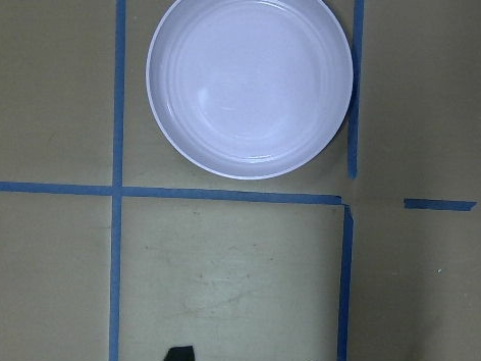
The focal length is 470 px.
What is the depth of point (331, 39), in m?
0.469
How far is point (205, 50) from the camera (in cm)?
47.4
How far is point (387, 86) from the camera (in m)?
0.478
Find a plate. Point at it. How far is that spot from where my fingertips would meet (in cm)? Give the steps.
Where the fingertips would meet: pixel (341, 350), depth ≈ 16.0 cm
Plate: pixel (249, 61), depth ≈ 47.5 cm
Forward = object depth - fingertip depth = 47.5 - 16.0 = 31.5 cm
Right of the fingertips ≈ -7.0 cm
Down from the fingertips ≈ -17.6 cm
Total distance = √(forward² + right² + down²) = √(31.5² + (-7.0)² + (-17.6)²) = 36.8 cm
